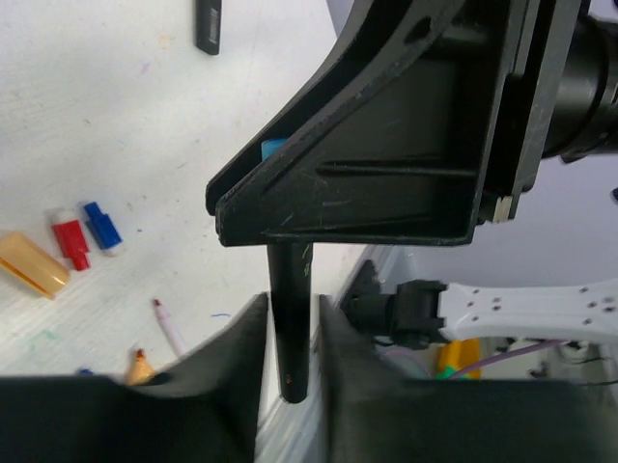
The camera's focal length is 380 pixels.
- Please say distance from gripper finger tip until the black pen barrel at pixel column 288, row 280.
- 2.6 centimetres in a straight line.
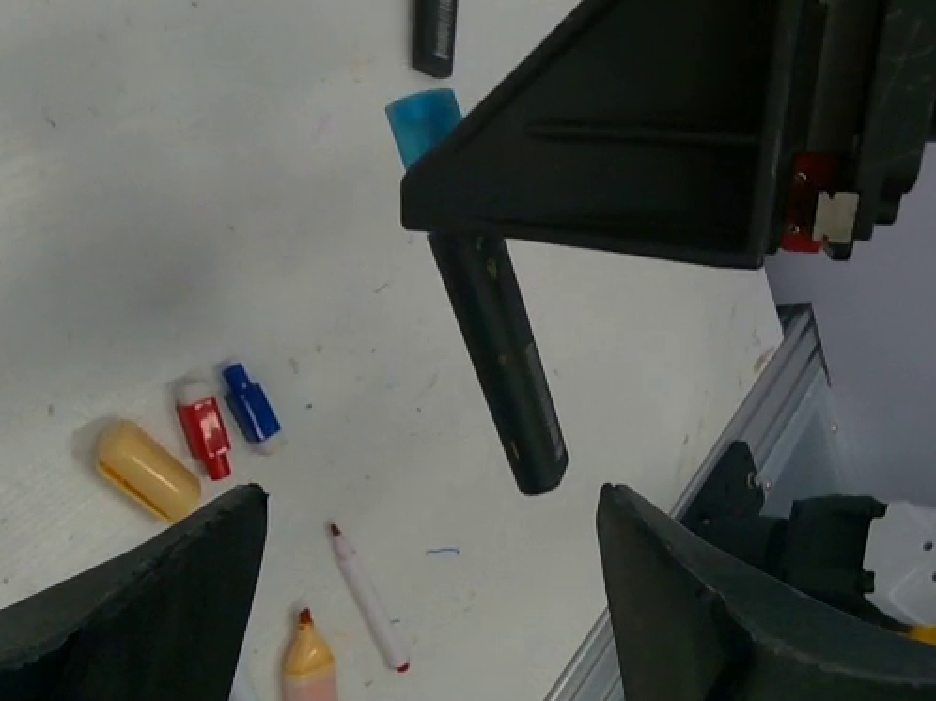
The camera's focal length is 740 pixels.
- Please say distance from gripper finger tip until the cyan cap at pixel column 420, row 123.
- 9.0 centimetres in a straight line.
